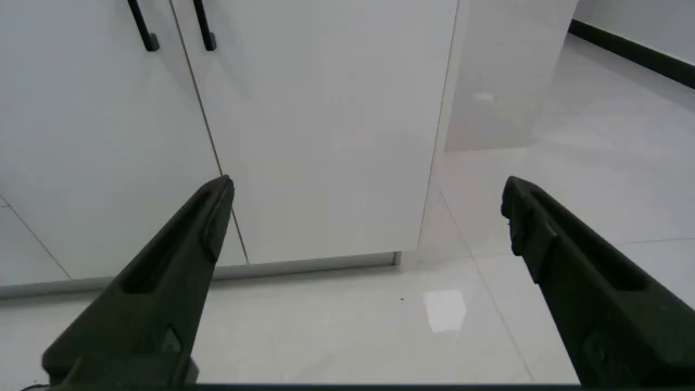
Query: Estimate depth: the spot at pixel 102,146.
A) 0.920 m B) 0.579 m
Result: B)
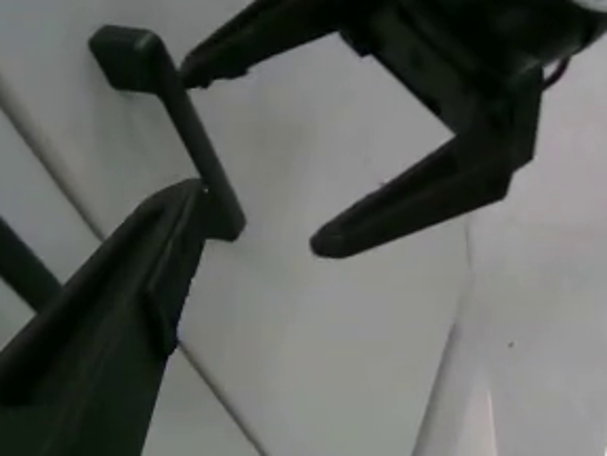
Query: Estimate depth: the spot at pixel 599,95.
A) 2.352 m B) 0.523 m C) 1.109 m
Result: C)
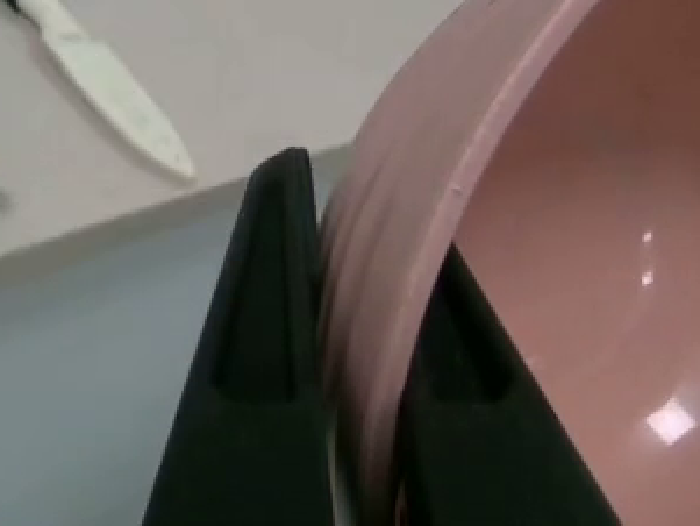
Query: Estimate depth: the spot at pixel 659,366.
A) 0.168 m B) 0.084 m
Result: A)
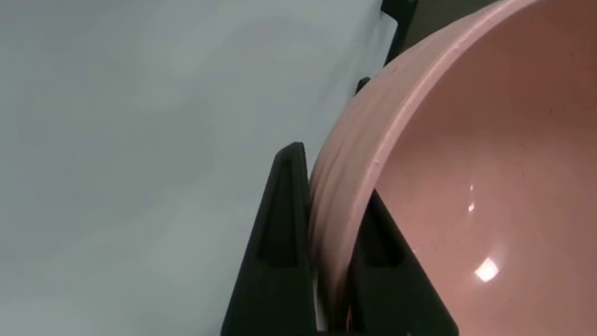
Query: Estimate depth: the spot at pixel 301,80.
A) 0.520 m B) 0.280 m
Result: B)
